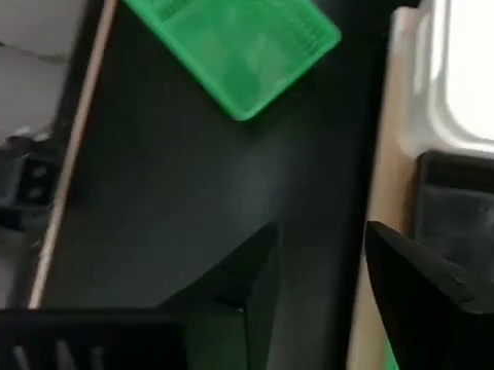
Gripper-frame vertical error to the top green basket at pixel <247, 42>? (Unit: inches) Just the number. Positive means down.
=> -2.8
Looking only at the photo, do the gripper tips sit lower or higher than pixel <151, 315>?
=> higher
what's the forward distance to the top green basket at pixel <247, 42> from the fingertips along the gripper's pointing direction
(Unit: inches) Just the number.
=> 10.6
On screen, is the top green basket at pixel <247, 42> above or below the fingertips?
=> above
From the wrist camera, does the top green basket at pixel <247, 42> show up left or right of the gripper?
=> left
